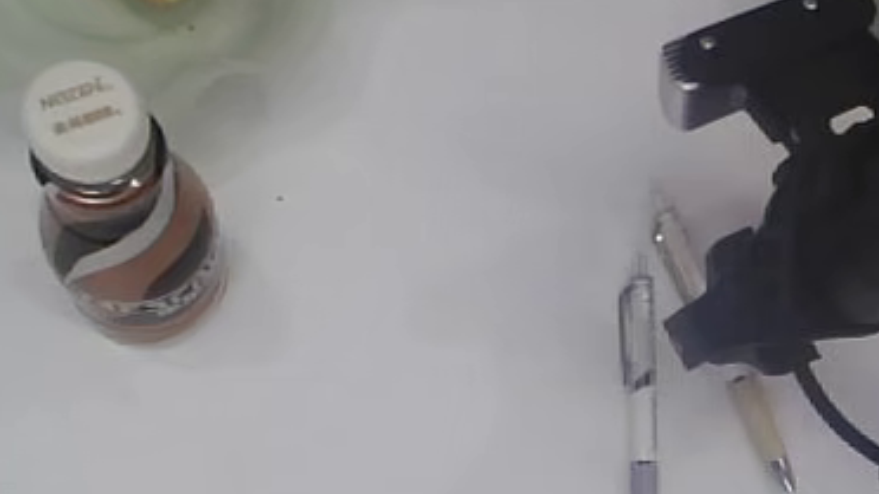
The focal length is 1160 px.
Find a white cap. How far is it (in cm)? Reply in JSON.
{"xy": [88, 131], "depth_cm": 32.3}
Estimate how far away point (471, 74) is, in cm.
53.3
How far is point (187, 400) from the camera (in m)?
0.468
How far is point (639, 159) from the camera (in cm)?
54.2
